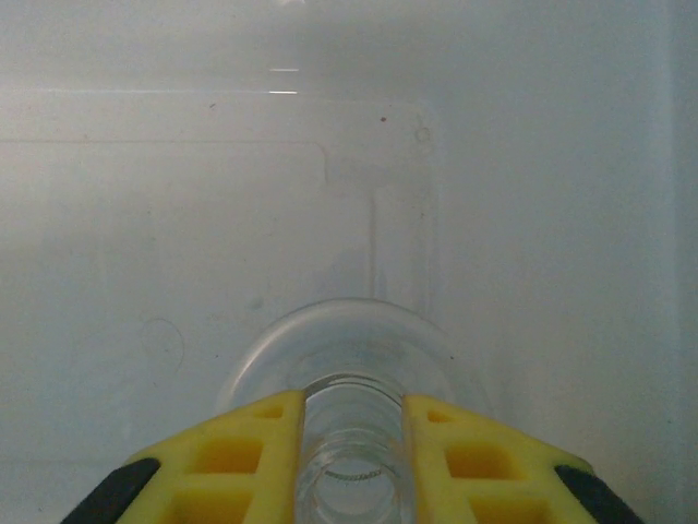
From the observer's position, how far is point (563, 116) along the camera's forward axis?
181 mm

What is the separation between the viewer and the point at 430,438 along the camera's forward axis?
0.228ft

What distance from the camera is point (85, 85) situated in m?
0.185

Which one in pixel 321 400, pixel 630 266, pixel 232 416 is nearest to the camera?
pixel 232 416

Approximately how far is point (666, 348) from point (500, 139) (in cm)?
11.3

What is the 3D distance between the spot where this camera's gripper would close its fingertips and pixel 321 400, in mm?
16

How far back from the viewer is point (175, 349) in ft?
0.585

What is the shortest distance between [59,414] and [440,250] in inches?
6.89

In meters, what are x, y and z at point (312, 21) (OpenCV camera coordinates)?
(-0.016, -0.106, 0.186)

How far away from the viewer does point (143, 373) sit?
0.178 meters

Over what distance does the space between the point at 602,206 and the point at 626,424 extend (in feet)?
0.302

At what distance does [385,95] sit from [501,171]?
59 mm

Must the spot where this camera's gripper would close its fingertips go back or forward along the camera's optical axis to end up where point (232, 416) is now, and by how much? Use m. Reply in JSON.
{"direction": "back", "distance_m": 0.017}

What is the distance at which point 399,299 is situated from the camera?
17.8 cm

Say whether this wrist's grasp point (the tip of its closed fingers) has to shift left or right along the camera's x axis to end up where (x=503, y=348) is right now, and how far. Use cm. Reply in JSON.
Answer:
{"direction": "right", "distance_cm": 6.3}

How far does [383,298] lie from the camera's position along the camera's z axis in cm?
17.7

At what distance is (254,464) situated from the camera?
0.071 meters

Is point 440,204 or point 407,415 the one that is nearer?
point 407,415

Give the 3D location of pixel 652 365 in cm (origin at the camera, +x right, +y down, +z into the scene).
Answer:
(12.8, 4.4, 17.7)

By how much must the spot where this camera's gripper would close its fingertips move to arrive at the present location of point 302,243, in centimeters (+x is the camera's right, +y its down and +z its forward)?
(-2.1, -4.2, 8.7)

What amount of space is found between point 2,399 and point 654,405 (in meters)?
0.275

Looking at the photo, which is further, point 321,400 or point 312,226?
point 312,226

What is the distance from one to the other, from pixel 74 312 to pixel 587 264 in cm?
21.9

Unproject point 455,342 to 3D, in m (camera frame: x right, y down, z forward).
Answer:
(0.044, 0.033, 0.176)

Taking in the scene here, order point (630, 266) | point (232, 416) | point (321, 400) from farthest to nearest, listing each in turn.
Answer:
point (630, 266), point (321, 400), point (232, 416)

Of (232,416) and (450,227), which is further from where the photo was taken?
(450,227)

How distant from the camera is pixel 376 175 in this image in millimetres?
181
